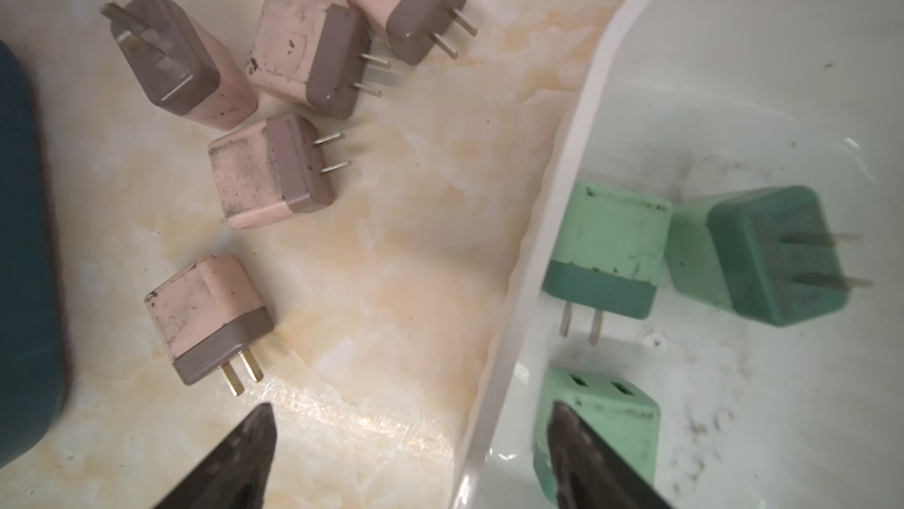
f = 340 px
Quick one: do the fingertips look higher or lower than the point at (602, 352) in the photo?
lower
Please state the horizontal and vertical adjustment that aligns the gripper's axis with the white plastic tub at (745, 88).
15.1 cm right, then 7.8 cm up
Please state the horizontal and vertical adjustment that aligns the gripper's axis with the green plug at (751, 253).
11.4 cm right, then 3.4 cm up
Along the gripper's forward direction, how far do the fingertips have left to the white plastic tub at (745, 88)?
10.6 cm
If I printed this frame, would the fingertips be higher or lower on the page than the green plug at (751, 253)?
lower
